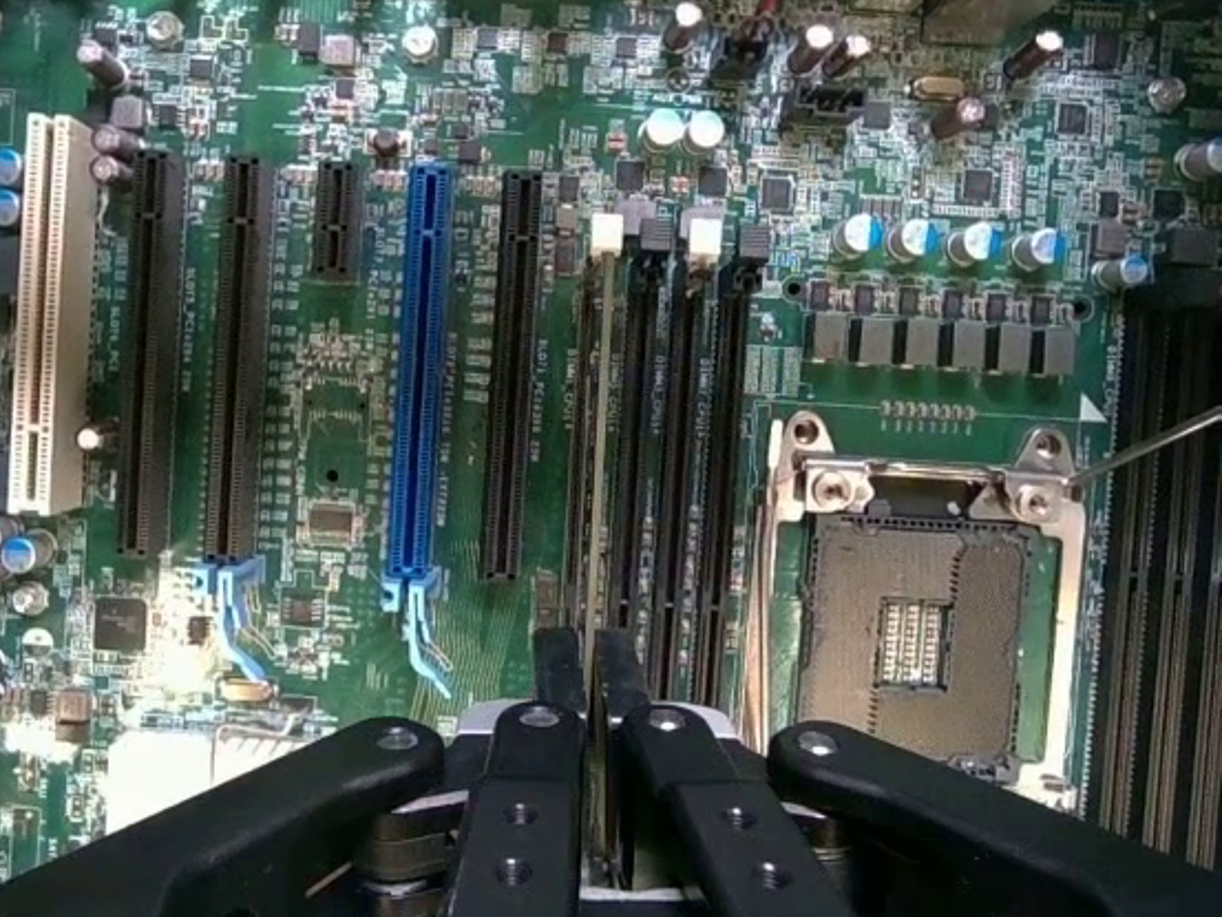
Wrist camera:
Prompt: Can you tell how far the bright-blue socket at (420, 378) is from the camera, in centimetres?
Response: 19.0

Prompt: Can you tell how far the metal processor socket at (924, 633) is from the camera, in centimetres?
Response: 19.8

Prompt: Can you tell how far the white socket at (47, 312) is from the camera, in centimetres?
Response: 18.1

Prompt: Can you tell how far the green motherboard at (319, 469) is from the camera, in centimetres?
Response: 19.7

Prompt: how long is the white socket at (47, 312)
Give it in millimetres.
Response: 84

